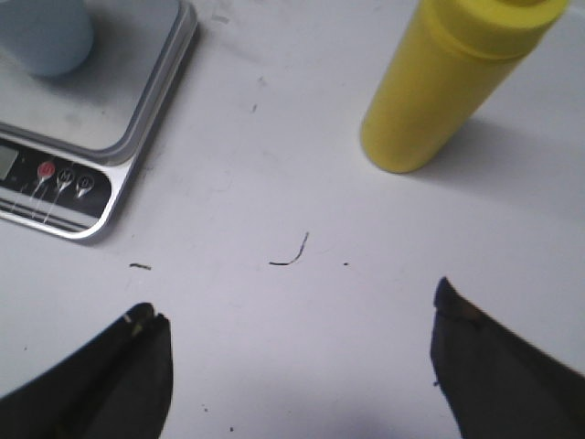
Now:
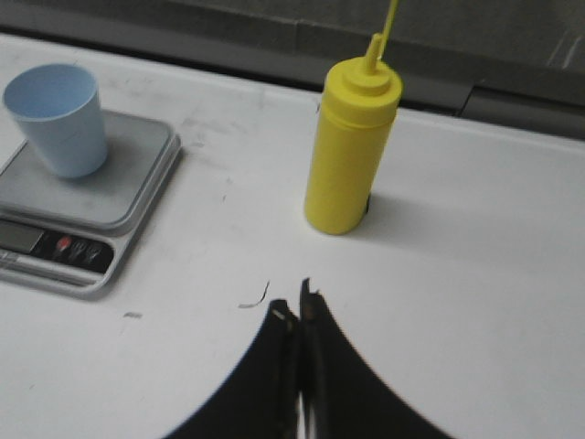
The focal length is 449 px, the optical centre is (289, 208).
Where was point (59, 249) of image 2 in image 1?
[41, 178]
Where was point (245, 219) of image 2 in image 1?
[281, 142]
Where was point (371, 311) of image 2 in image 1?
[433, 281]
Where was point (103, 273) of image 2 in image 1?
[99, 216]
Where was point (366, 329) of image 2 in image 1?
[425, 305]
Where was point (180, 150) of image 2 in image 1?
[196, 28]
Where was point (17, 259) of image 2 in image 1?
out of view
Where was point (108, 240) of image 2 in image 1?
[103, 168]
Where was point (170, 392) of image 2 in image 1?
[185, 369]
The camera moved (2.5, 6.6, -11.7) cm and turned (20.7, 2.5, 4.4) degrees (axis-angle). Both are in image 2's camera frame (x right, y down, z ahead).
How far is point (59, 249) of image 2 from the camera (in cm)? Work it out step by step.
Same point in image 1: (41, 178)
Lens distortion: small
Without the rotation = (41, 178) rotated by (-20.7, -2.5, -4.4) degrees = (6, 368)
Disparity in y = 368 − 249 = 119 px
Pixels from centre = 368 − 208 = 160 px
Depth = (focal length × move down − pixels from centre × move ahead) ÷ disparity = (449 × 6.6 − 160 × (-11.7)) ÷ 119 = (2963.4 − (-1872)) ÷ 119 = 4835.4 ÷ 119 = 40.6 cm
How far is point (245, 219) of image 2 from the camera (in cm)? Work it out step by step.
Same point in image 1: (281, 142)
Lens distortion: small
Without the rotation = (281, 142) rotated by (-20.7, -2.5, -4.4) degrees = (262, 308)
Disparity in y = 308 − 219 = 89 px
Pixels from centre = 308 − 208 = 100 px
Depth = (focal length × move down − pixels from centre × move ahead) ÷ disparity = (449 × 6.6 − 100 × (-11.7)) ÷ 89 = (2963.4 − (-1170)) ÷ 89 = 4133.4 ÷ 89 = 46.4 cm
